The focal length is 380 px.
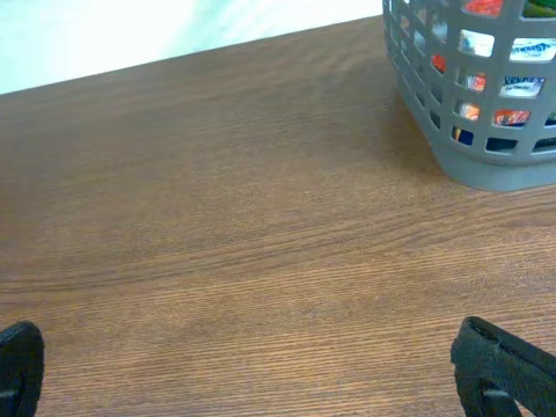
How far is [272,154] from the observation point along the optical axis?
371mm

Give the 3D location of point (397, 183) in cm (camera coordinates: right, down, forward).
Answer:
(10.0, -2.1, 31.8)

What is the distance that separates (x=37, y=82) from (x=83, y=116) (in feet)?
0.607

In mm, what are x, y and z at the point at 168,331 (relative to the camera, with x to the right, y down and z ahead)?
(-75, 85, 255)

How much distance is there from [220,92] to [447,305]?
363 mm

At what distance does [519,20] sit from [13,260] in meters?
0.408

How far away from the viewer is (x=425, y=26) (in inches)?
10.19

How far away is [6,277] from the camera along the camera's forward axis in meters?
0.313

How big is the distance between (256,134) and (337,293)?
20.6 cm

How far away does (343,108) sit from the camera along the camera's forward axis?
407 mm

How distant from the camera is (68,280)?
299 millimetres

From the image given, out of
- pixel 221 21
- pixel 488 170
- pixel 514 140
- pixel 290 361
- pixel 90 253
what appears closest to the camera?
pixel 290 361

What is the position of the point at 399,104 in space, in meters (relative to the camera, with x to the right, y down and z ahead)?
(0.126, -0.108, 0.396)

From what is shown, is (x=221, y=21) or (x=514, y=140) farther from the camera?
(x=221, y=21)

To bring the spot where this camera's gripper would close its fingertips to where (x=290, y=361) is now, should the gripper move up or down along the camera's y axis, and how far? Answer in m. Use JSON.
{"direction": "down", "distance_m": 0.060}

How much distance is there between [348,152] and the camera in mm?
356

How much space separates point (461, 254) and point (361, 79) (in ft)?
0.845

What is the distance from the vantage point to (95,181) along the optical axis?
0.388 metres

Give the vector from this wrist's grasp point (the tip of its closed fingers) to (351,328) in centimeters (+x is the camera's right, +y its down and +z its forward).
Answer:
(5.0, 4.2, 14.3)

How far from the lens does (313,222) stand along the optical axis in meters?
0.303

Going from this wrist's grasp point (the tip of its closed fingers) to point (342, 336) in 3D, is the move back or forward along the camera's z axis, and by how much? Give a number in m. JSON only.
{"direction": "forward", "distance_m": 0.140}

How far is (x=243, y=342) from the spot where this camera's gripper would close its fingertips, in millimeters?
157

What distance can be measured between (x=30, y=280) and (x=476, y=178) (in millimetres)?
370

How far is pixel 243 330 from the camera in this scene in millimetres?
247

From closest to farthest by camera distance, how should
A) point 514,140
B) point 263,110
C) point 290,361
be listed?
point 290,361, point 514,140, point 263,110

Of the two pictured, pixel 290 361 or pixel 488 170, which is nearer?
pixel 290 361
